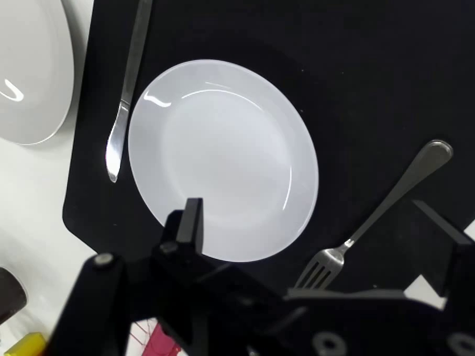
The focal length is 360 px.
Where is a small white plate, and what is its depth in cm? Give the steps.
Pixel: (224, 156)
Endpoints: (139, 98), (309, 219)
Size in pixels = sqrt((309 - 139)**2 + (219 - 98)**2) = 209 px
True size ~ 18.8 cm
Distance = focal length * true size / size in pixels = 360 * 18.8 / 209 = 32.4 cm
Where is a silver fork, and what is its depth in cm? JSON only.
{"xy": [387, 202], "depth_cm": 28.0}
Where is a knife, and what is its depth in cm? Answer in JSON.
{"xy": [130, 74], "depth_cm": 34.9}
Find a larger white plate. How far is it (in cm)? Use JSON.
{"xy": [9, 57], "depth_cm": 41.5}
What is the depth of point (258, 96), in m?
0.29
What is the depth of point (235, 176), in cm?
33.1
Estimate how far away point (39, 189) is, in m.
0.49
